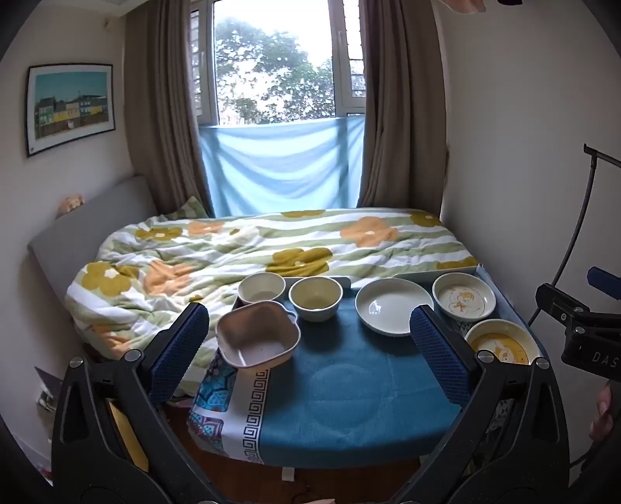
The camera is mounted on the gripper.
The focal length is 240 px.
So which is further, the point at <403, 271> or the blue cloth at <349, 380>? the point at <403, 271>
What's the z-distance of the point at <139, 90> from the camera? 117.8 cm
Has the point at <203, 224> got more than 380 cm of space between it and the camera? no
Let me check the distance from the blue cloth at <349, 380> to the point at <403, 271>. 69.4 cm
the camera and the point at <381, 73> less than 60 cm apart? no
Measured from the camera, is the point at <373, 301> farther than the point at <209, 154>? no
